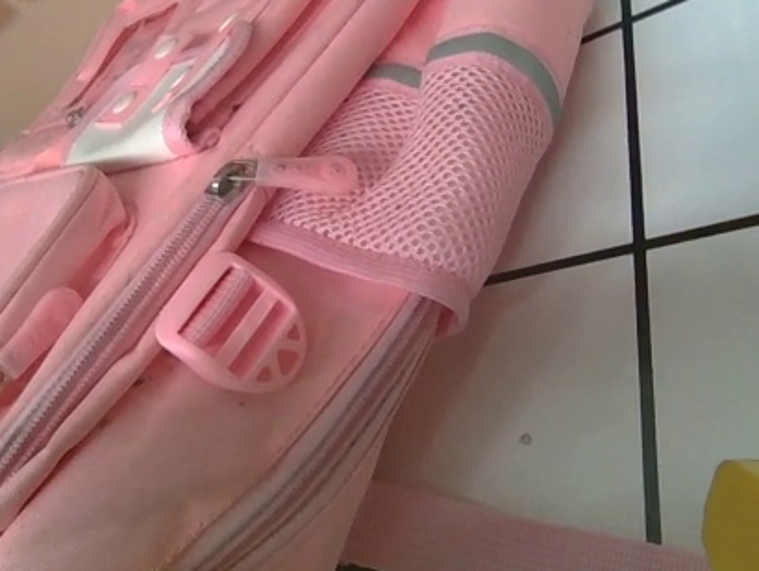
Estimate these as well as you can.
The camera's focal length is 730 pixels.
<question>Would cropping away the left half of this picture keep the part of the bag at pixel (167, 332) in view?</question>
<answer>no</answer>
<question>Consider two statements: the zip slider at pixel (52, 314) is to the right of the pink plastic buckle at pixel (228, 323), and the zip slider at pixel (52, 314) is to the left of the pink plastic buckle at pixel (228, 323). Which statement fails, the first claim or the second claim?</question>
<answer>the first claim</answer>
